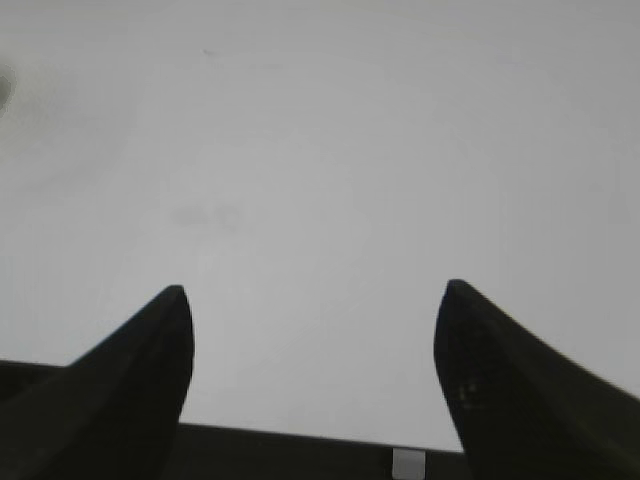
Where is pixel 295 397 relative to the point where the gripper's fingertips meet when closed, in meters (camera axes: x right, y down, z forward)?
(-0.014, 0.075, 0.161)

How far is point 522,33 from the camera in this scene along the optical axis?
414mm

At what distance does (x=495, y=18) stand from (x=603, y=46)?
0.296 ft

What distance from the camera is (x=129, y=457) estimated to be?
0.08 m

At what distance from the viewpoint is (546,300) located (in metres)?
0.31

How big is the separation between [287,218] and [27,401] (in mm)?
267

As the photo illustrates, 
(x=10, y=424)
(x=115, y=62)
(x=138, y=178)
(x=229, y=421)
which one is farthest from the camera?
(x=115, y=62)

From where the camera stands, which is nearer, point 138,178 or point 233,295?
point 233,295

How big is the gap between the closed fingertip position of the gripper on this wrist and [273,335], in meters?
0.19

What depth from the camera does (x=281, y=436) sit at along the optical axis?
10.70 inches

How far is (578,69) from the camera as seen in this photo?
39.8cm

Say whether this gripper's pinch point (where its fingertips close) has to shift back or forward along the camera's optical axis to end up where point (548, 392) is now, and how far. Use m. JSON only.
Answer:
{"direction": "back", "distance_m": 0.046}

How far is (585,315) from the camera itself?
30.6 centimetres

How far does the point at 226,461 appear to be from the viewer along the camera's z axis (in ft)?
0.87

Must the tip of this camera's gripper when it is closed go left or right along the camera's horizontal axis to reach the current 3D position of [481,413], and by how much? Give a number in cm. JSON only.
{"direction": "right", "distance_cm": 3.2}

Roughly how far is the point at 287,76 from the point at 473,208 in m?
0.18

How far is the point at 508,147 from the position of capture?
0.36 m

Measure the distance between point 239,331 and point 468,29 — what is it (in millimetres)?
309

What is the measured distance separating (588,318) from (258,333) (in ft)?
0.67

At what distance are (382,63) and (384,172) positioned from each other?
0.339 feet

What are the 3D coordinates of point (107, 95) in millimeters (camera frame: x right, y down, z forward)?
(-166, -98, 383)

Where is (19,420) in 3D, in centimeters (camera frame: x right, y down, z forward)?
(-4.1, 2.7, 6.6)

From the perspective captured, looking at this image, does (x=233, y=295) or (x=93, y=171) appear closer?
(x=233, y=295)

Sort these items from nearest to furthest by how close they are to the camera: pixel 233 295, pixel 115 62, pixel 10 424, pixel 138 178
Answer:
pixel 10 424, pixel 233 295, pixel 138 178, pixel 115 62

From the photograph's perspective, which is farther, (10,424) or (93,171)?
(93,171)

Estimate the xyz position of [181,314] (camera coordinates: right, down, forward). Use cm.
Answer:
(-3.1, 2.1, 10.9)

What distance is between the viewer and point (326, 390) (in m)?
0.28
